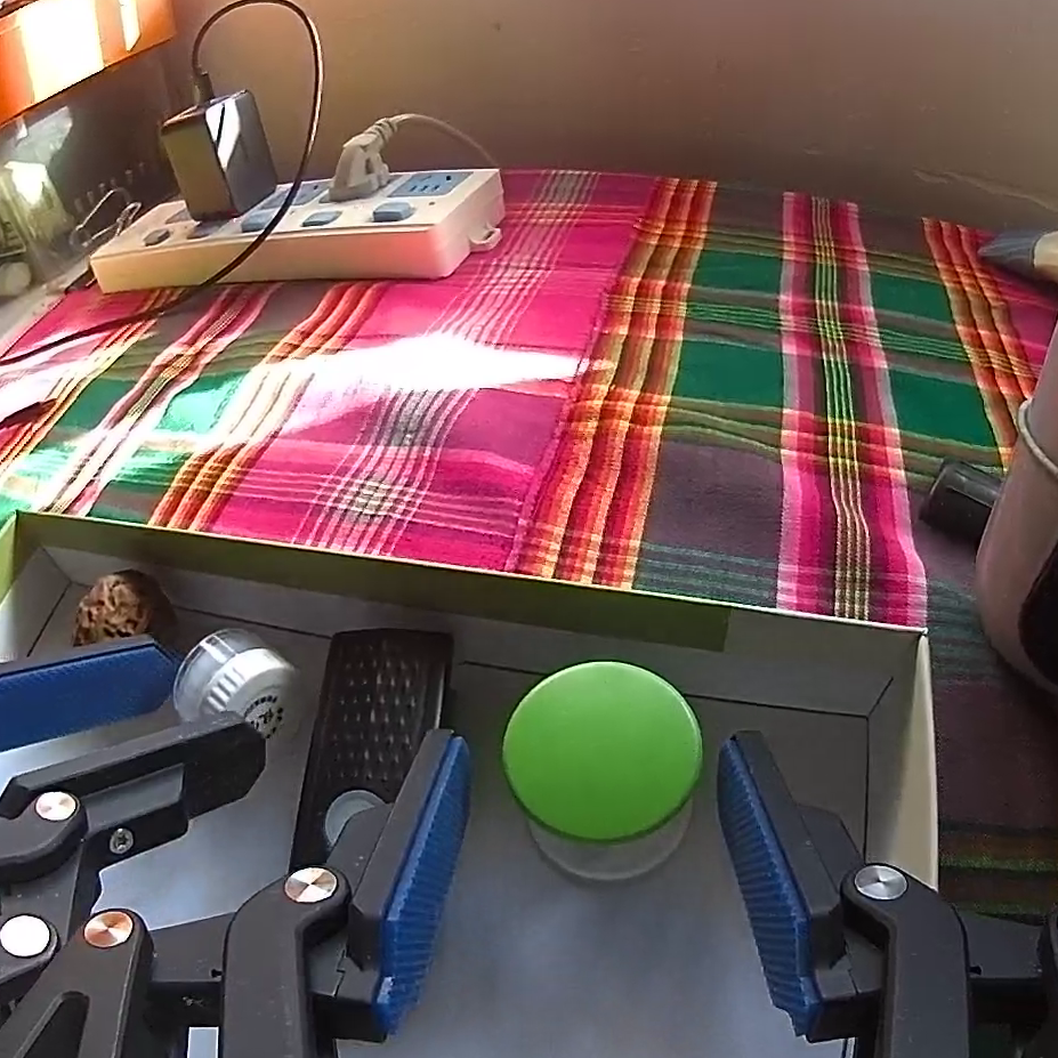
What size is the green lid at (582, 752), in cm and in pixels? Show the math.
Actual size ≈ 3.3 cm
Edges: (502, 752), (703, 752)
Apparent size = 703 - 502 = 201 px
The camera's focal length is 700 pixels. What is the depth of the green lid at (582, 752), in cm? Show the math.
Depth = focal length · actual size / apparent size = 700 · 3.3 / 201 = 11.5 cm
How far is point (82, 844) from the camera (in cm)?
7.9
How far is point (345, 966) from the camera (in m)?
0.068
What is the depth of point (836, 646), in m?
0.125
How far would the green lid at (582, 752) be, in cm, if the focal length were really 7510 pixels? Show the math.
Depth = focal length · actual size / apparent size = 7510 · 3.3 / 201 = 123.3 cm
